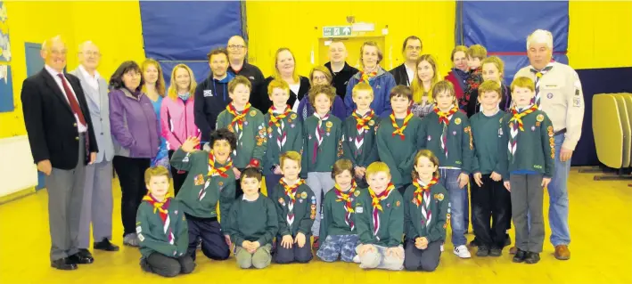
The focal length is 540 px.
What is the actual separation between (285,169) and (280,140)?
29cm

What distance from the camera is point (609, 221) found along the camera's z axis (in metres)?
4.70

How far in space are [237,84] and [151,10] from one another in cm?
451

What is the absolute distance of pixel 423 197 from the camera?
3.64 m

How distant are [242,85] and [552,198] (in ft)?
7.63

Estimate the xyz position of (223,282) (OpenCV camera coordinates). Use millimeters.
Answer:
(-580, 881, 3385)

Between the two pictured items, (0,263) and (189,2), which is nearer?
(0,263)

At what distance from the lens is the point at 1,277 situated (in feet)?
11.7

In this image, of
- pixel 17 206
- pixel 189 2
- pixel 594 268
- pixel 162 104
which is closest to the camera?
pixel 594 268

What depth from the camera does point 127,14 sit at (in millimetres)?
8055

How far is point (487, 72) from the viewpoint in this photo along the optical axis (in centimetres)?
396

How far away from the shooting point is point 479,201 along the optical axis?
381 centimetres

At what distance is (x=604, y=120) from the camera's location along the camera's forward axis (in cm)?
684

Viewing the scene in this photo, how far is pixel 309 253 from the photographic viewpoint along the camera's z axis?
3.76 m

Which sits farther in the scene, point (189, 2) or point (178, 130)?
point (189, 2)

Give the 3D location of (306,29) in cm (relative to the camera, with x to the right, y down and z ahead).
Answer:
(-14, -166, 800)

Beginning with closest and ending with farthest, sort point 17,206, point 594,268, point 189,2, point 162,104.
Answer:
point 594,268 → point 162,104 → point 17,206 → point 189,2

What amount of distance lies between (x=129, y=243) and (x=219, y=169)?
105 cm

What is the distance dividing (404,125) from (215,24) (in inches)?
186

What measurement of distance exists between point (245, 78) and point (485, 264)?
2115 millimetres

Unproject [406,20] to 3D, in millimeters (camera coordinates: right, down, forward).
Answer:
(1318, -1758, 7848)

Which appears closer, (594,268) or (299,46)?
(594,268)

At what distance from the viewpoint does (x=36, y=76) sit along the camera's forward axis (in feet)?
11.6
